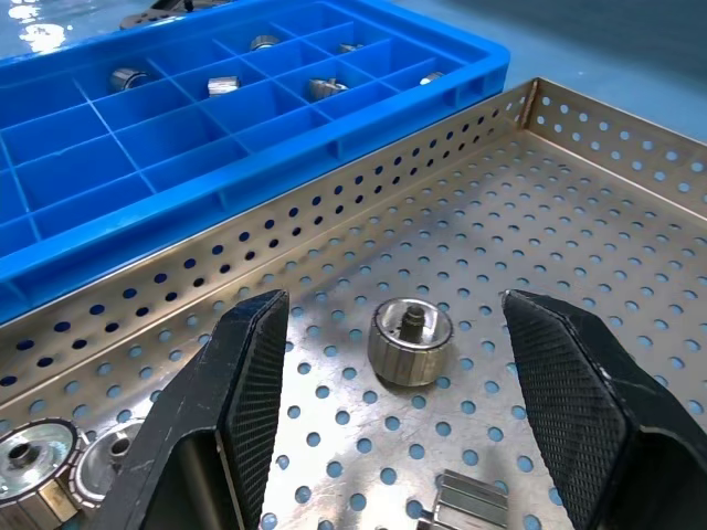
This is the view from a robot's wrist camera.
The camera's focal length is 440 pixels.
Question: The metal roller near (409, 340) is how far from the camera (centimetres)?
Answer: 18.1 centimetres

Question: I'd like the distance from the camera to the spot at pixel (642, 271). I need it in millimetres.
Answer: 233 millimetres

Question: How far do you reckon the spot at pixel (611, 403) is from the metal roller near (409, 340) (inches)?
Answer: 4.7 inches

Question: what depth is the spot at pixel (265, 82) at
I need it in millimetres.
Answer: 311 millimetres

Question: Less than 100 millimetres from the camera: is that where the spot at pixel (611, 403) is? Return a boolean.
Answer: True

